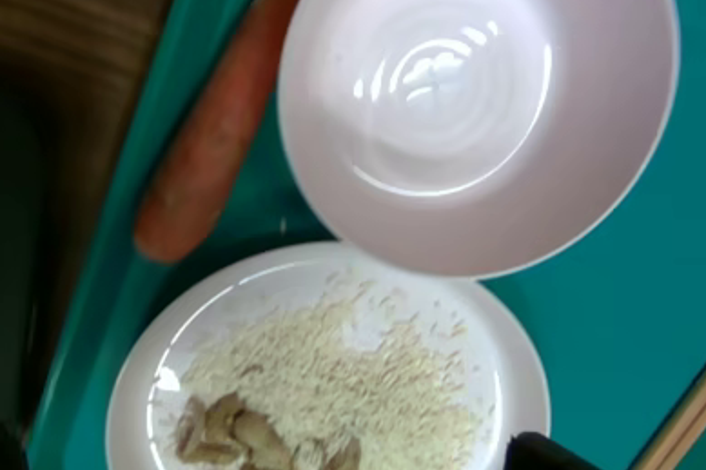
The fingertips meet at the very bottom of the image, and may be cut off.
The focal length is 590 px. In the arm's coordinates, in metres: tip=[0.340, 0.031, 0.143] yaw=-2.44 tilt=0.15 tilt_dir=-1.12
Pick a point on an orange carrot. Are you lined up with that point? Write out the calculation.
Orange carrot: at (186, 198)
Spot straight below the gripper: (251, 219)
Gap right in the image ≈ -0.023 m
Gap up in the image ≈ 0.015 m
Image right, in the arm's axes = (cos(yaw), sin(yaw)) = (cos(-2.44), sin(-2.44)) = (-0.764, -0.645)
Image up, in the arm's axes = (-sin(yaw), cos(yaw)) = (0.645, -0.764)
Move = gap right * image right + gap up * image up = -0.023 * (-0.764, -0.645) + 0.015 * (0.645, -0.764) = (0.027, 0.003) m
Goal = tip + move = (0.340, 0.031) + (0.027, 0.003) = (0.367, 0.034) m
Distance to move = sqrt(0.027^2 + 0.003^2) = 0.027 m
Lined up (within 0.02 m)? 0.027 >= 0.02, so no
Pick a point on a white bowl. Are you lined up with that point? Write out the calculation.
White bowl: at (480, 62)
Spot straight below the gripper: (251, 219)
Gap right in the image ≈ 0.084 m
Gap up in the image ≈ 0.060 m
Image right, in the arm's axes = (cos(yaw), sin(yaw)) = (cos(-2.44), sin(-2.44)) = (-0.764, -0.645)
Image up, in the arm's axes = (-sin(yaw), cos(yaw)) = (0.645, -0.764)
Move = gap right * image right + gap up * image up = 0.084 * (-0.764, -0.645) + 0.060 * (0.645, -0.764) = (-0.025, -0.100) m
Goal = tip + move = (0.340, 0.031) + (-0.025, -0.100) = (0.315, -0.069) m
Distance to move = sqrt((-0.025)^2 + (-0.100)^2) = 0.103 m
Lined up (within 0.02 m)? 0.103 >= 0.02, so no
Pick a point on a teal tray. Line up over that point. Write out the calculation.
Teal tray: at (630, 307)
Spot straight below the gripper: (251, 219)
Gap right in the image ≈ 0.164 m
Gap up in the image ≈ -0.039 m
Image right, in the arm's axes = (cos(yaw), sin(yaw)) = (cos(-2.44), sin(-2.44)) = (-0.764, -0.645)
Image up, in the arm's axes = (-sin(yaw), cos(yaw)) = (0.645, -0.764)
Move = gap right * image right + gap up * image up = 0.164 * (-0.764, -0.645) + (-0.039) * (0.645, -0.764) = (-0.150, -0.076) m
Goal = tip + move = (0.340, 0.031) + (-0.150, -0.076) = (0.190, -0.045) m
Distance to move = sqrt((-0.150)^2 + (-0.076)^2) = 0.168 m
Already lined up (within 0.02 m)? 0.168 >= 0.02, so no
